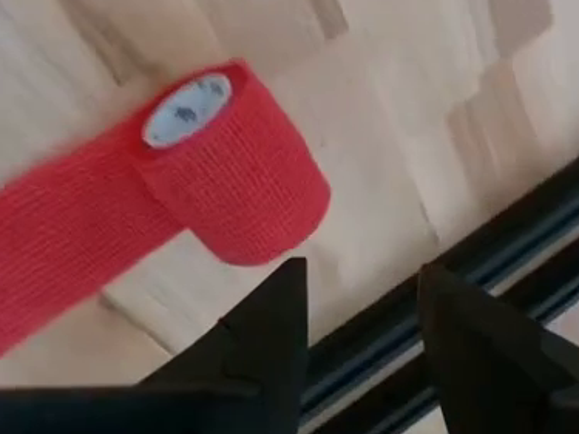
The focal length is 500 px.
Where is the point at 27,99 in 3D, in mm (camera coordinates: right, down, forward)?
(-80, -36, 156)

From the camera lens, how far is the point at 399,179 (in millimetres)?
217

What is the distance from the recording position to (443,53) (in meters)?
0.196

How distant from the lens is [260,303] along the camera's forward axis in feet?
0.270

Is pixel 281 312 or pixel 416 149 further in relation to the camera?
pixel 416 149

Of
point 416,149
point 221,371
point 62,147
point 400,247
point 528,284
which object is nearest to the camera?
point 221,371

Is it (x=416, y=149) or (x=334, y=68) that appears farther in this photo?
(x=416, y=149)

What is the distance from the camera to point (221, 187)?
0.142 m

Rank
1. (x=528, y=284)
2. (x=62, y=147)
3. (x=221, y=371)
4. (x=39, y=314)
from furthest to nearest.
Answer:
(x=528, y=284) → (x=39, y=314) → (x=62, y=147) → (x=221, y=371)

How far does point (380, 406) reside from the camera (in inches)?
10.22

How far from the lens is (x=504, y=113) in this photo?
220 millimetres

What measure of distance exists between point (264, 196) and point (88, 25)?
0.075m

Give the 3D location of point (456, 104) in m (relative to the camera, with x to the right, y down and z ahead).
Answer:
(0.072, -0.049, 0.209)

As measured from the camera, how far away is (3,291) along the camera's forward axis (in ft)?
0.593

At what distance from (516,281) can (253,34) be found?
0.191 metres

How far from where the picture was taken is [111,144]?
0.170 metres

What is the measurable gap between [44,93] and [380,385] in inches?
7.96

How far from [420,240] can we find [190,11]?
0.145m

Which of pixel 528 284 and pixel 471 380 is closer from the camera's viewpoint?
pixel 471 380

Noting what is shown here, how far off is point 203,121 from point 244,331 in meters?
0.082

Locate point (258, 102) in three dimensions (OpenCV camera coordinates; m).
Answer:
(-0.009, -0.033, 0.143)

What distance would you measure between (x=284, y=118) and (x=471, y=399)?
0.329 feet

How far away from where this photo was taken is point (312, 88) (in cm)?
18.5
